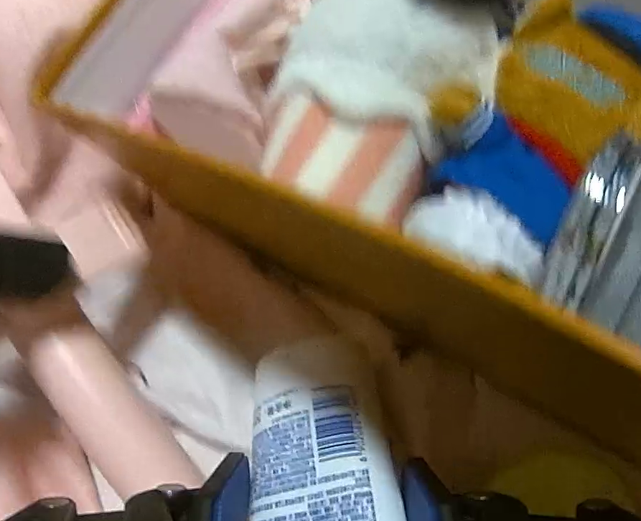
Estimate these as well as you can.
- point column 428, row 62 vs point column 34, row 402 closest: Point column 428, row 62.
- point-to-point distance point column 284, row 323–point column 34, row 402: 4.1 inches.
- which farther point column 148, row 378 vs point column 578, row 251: Point column 148, row 378.
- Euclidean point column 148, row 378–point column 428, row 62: 6.0 inches.
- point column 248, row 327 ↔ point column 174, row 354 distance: 1.3 inches.
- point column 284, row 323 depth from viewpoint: 8.0 inches.
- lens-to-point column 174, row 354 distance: 8.2 inches.
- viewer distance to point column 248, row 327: 8.2 inches.
